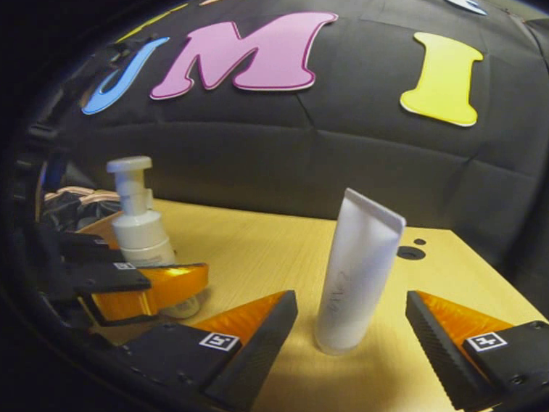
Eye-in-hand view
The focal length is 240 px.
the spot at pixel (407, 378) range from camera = 11.5 cm
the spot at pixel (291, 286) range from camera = 26.9 cm
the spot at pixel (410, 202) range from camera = 40.5 cm
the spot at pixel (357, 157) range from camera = 39.4 cm
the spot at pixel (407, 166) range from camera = 37.1 cm
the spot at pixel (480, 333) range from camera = 5.4 cm
